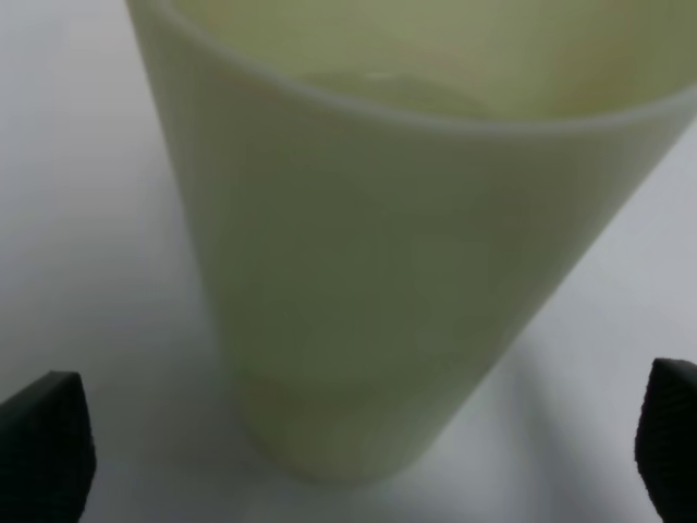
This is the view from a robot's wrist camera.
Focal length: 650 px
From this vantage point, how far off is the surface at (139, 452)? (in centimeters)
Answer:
15.7 cm
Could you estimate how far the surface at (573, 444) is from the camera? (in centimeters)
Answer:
16.7 cm
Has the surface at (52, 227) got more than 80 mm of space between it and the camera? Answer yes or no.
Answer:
yes
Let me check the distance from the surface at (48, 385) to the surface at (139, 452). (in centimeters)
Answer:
5.8 cm
